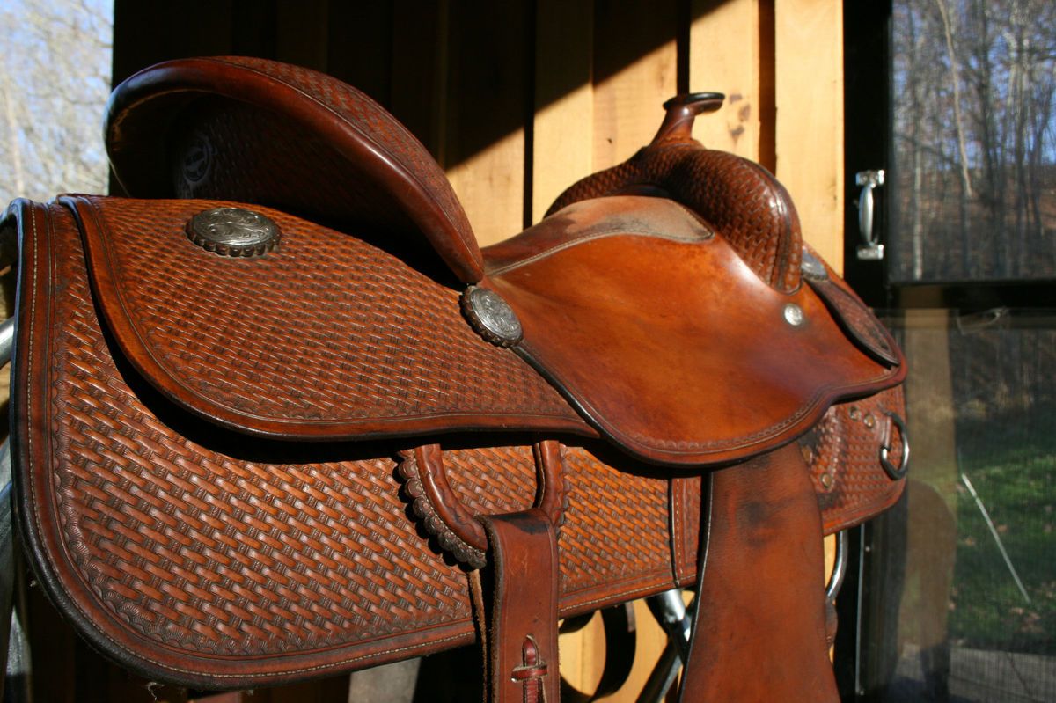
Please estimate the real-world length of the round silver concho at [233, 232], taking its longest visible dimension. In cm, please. Approx. 5.2 centimetres
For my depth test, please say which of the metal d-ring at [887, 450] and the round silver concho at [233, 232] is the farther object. The metal d-ring
